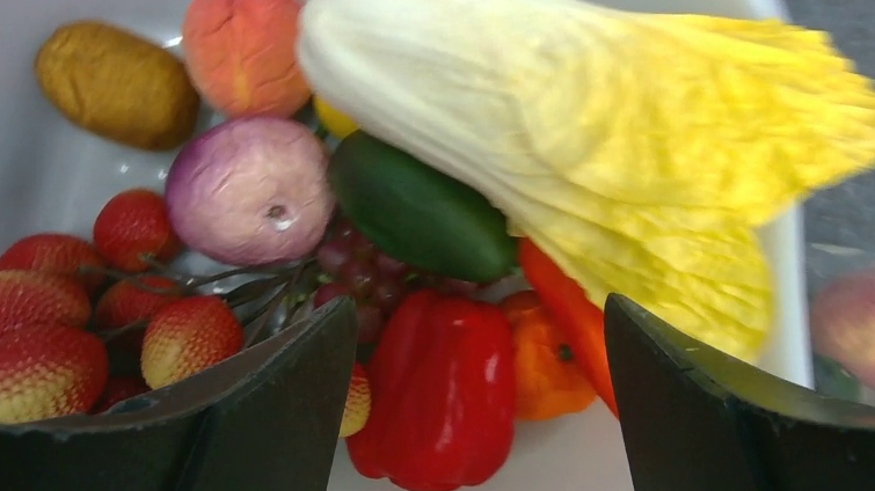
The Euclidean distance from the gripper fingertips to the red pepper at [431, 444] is 87 millimetres.
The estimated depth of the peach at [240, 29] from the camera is 222 millimetres.
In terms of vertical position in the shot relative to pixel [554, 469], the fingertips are further up.
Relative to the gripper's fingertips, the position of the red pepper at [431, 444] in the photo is lower.
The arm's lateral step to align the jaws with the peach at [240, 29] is 106 millimetres to the left.
